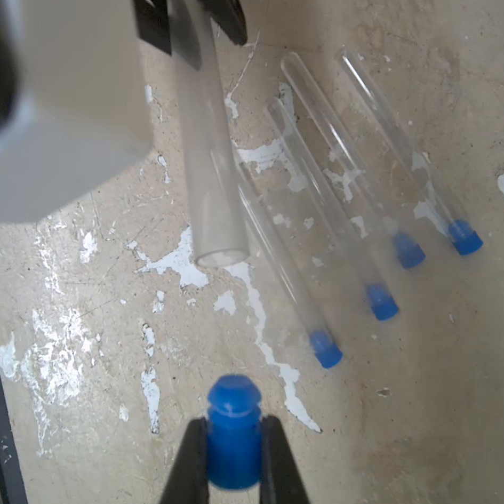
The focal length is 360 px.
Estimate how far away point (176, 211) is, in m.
0.244
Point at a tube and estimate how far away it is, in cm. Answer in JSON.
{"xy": [445, 206], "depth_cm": 25.9}
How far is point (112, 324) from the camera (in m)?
0.241
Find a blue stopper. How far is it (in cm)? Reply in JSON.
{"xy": [235, 413], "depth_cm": 8.7}
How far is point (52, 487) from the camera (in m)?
0.238
